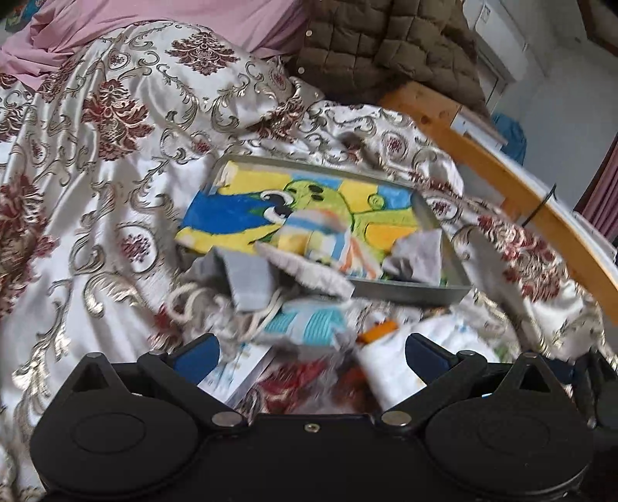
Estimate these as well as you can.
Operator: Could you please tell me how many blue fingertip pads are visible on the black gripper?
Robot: There are two blue fingertip pads visible on the gripper.
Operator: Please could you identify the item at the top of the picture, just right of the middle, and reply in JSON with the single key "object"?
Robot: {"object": "brown quilted fabric item"}
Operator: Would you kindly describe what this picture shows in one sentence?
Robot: A black gripper with blue-tipped fingers faces a colourful cartoon-decorated tray with small cloth items on and in front of it, resting on a white, red and gold patterned cover.
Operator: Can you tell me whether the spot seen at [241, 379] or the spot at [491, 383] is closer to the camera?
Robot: The spot at [491, 383].
